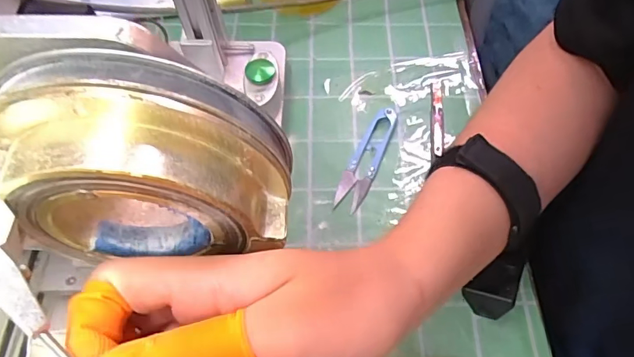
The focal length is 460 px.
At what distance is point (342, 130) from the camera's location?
397mm

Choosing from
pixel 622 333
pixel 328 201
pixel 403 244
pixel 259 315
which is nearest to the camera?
pixel 259 315

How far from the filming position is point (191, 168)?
16.6 cm

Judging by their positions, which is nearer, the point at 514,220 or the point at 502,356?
the point at 514,220

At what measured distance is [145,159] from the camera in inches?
6.25

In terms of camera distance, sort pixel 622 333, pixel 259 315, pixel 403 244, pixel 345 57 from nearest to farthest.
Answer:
pixel 259 315 → pixel 403 244 → pixel 622 333 → pixel 345 57

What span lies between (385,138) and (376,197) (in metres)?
0.055

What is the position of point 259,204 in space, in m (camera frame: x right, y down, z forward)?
(-0.025, 0.012, 0.203)

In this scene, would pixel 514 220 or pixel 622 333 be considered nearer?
pixel 514 220

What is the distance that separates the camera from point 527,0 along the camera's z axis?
66.4 cm

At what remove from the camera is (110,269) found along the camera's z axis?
0.188 m

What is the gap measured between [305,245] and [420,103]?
167mm

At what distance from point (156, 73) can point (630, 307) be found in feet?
0.968

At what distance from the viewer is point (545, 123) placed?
265 millimetres

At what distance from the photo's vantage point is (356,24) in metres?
0.463

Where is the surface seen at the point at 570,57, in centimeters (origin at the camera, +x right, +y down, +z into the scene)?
(16.3, -7.7, 28.3)

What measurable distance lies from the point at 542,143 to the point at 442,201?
0.271 ft

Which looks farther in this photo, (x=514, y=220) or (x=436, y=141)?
(x=436, y=141)

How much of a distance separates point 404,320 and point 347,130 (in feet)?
0.772

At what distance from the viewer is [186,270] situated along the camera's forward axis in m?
0.182

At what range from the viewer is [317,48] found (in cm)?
44.6

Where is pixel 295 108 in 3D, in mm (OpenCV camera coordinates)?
(-18, -62, 413)

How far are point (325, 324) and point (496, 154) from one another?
0.477ft
